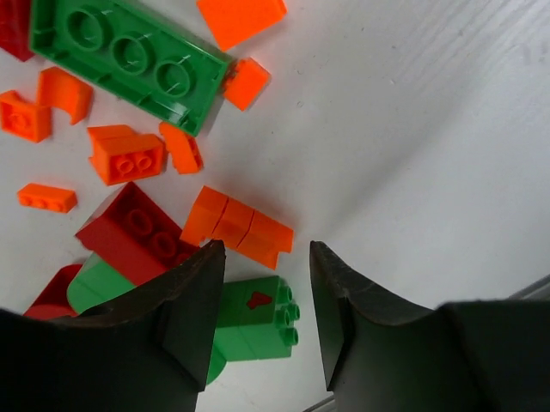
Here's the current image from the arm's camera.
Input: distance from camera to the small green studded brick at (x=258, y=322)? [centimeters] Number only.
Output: 16.9
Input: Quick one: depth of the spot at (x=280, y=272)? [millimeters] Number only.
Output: 187
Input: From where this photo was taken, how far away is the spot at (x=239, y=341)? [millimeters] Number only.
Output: 177
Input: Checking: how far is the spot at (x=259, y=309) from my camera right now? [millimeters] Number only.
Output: 174
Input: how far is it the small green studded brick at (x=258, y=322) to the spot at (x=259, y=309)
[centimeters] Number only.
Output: 0.7
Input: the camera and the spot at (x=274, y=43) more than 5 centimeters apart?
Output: yep
